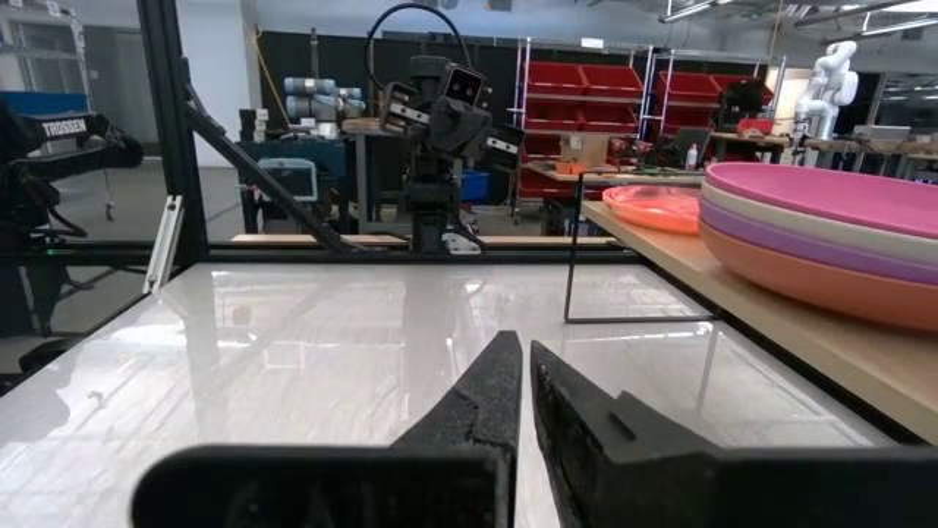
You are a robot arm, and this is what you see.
[INFO] gripper advance to level with the orange divided plate at x=874, y=298: 9.5 cm
[INFO] L/R of the orange divided plate at x=874, y=298 w.r.t. gripper: right
